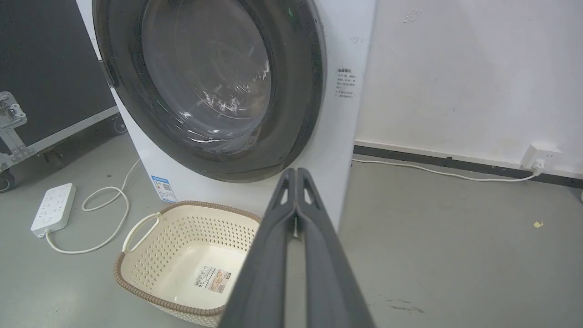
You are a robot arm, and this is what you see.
In camera coordinates, point column 86, row 22 has a depth of 18 inches.
The real-world distance between point column 250, row 185 and point column 86, row 22 is approximately 20 inches.
As for point column 108, row 142 and point column 126, row 66, the farther away is point column 108, row 142.
Point column 520, row 90 and point column 115, row 77 are 47 inches apart.
The actual distance between point column 303, row 119 and point column 108, row 142 is close to 52 inches.
The camera's distance to point column 250, row 185 is greater than its distance to point column 303, row 119 by 8 inches.
